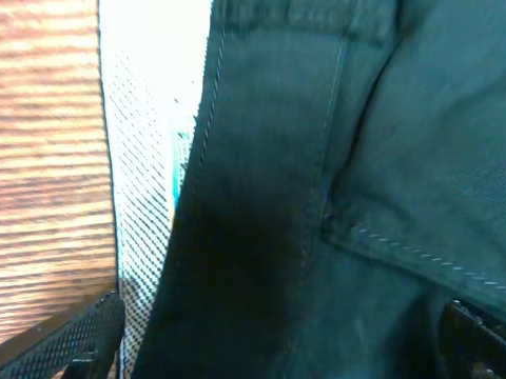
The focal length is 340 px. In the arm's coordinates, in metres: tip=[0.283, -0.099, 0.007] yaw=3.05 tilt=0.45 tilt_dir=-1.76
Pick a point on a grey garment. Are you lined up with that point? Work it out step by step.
Grey garment: pixel (404, 177)
Spot straight below the gripper: (280, 295)
Error right in the picture ≈ 0.040 m
Error up in the picture ≈ 0.038 m
Picture right, in the arm's axes = (cos(yaw), sin(yaw)) = (cos(3.05), sin(3.05)) = (-0.996, 0.091)
Picture up, in the arm's axes = (-sin(yaw), cos(yaw)) = (-0.091, -0.996)
Move = error right * picture right + error up * picture up = 0.040 * (-0.996, 0.091) + 0.038 * (-0.091, -0.996) = (-0.043, -0.034) m
New position = tip + move = (0.283, -0.099) + (-0.043, -0.034) = (0.240, -0.133) m
Distance to move = sqrt((-0.043)^2 + (-0.034)^2) = 0.055 m
Lined up (within 0.02 m)? 0.055 >= 0.02, so no
